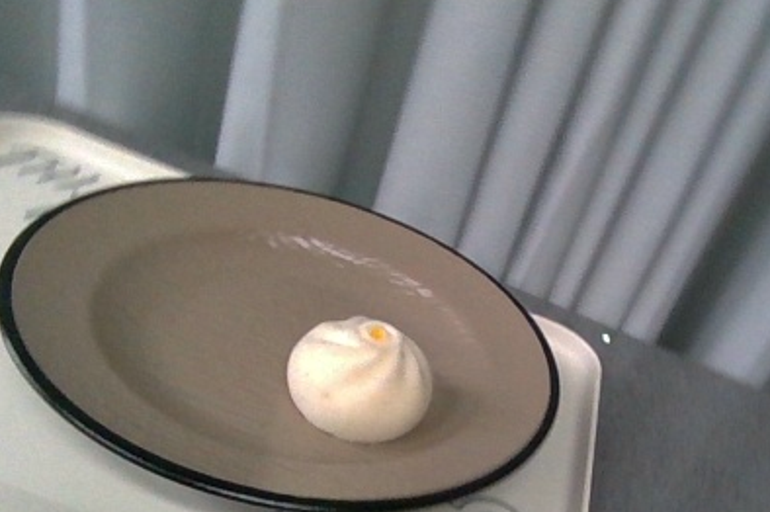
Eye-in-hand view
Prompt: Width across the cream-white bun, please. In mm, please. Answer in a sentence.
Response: The width of the cream-white bun is 61 millimetres.

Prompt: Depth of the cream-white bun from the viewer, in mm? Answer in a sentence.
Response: From the viewpoint of this photo, the cream-white bun is 311 millimetres away.

